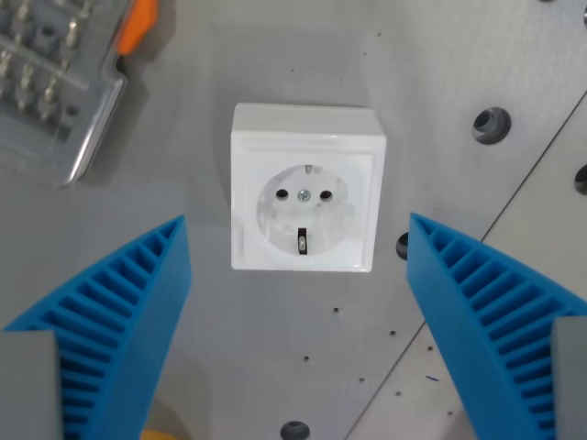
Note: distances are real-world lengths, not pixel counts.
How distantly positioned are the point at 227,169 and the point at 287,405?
5.99 inches

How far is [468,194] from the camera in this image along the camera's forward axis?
0.925 feet

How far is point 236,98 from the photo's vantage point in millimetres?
255

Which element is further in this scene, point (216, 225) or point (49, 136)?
point (216, 225)

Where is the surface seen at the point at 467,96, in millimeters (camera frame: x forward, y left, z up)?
(261, -80, 61)

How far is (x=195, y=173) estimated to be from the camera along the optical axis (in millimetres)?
269

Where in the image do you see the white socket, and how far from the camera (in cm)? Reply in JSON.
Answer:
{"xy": [304, 191], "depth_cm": 24.0}

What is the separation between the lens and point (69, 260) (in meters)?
0.285

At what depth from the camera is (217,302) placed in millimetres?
300

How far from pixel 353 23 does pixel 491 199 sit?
113 millimetres

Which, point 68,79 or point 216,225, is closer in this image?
point 68,79

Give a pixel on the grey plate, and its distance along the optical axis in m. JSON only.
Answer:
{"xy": [183, 165], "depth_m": 0.267}

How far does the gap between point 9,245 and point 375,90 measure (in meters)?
0.195

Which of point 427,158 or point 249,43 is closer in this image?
point 249,43

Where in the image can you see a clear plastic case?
[55, 82]

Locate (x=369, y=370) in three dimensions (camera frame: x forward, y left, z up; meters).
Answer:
(0.325, -0.042, -0.085)

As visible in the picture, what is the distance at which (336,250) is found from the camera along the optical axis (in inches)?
9.16

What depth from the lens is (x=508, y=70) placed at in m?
0.257

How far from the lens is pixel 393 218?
0.285m

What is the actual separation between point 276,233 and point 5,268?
5.86 inches
